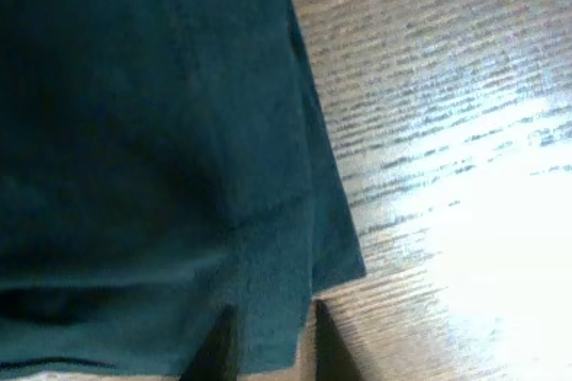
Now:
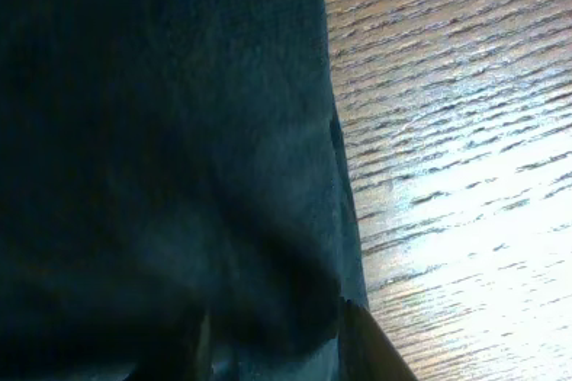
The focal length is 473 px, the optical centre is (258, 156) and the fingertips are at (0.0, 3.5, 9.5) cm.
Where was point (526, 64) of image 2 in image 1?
[466, 57]
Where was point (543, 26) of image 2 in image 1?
[478, 29]
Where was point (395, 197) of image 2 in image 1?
[368, 162]
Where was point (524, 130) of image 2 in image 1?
[467, 108]
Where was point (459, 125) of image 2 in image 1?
[416, 105]
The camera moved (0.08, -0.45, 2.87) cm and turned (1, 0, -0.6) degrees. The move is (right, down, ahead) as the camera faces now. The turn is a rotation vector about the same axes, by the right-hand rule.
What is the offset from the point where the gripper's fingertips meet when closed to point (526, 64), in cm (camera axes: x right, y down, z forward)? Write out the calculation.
In image 1: (466, 57)
Lens distortion: small
With the camera's turn undone = (466, 57) rotated by (-1, 0, 0.6) degrees = (466, 68)
Shift in x = 466 - 526 = -60 px
Pixels from centre = 466 - 258 = 208 px
Depth = (focal length * move right - pixels from centre * move ahead) / shift = (473 * 0.08 - 208 * 2.87) / (-60) = (37.84 - 596.96) / (-60) = -559.12 / (-60) = 9.3 cm
Right of the camera = (x - centre x) * depth / focal length = (526 - 258) * 9.3 / 473 = 5.3 cm
Down from the camera = (y - centre y) * depth / focal length = (64 - 156) * 9.3 / 473 = -1.8 cm
Offset = (right, down, depth) - fingertips = (5.3, -1.8, 9.3) - (0.0, 3.5, 9.5) = (5.3, -5.3, -0.2) cm
Between the fingers? no
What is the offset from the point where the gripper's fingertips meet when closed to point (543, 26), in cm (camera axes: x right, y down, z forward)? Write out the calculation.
In image 1: (478, 29)
Lens distortion: small
With the camera's turn undone = (478, 29) rotated by (-1, 0, 0.6) degrees = (478, 40)
Shift in x = 478 - 543 = -65 px
Pixels from centre = 478 - 258 = 220 px
Depth = (focal length * move right - pixels from centre * move ahead) / shift = (473 * 0.08 - 220 * 2.87) / (-65) = (37.84 - 631.4) / (-65) = -593.56 / (-65) = 9.1 cm
Right of the camera = (x - centre x) * depth / focal length = (543 - 258) * 9.1 / 473 = 5.5 cm
Down from the camera = (y - centre y) * depth / focal length = (26 - 156) * 9.1 / 473 = -2.5 cm
Offset = (right, down, depth) - fingertips = (5.5, -2.5, 9.1) - (0.0, 3.5, 9.5) = (5.5, -6.0, -0.4) cm
Between the fingers? no
